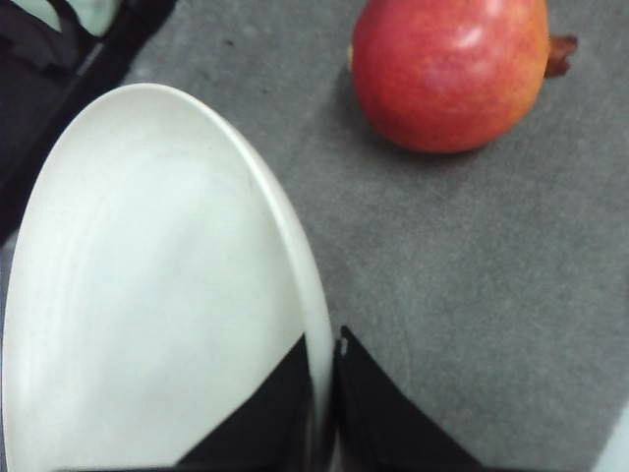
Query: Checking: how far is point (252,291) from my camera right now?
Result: Close to 15.0 cm.
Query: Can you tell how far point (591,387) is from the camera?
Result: Maybe 18.1 cm.
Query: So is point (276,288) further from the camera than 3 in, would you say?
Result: Yes.
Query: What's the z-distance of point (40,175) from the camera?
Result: That's 21.5 cm.
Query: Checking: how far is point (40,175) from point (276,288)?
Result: It's about 14.9 cm.
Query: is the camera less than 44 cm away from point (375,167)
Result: Yes.
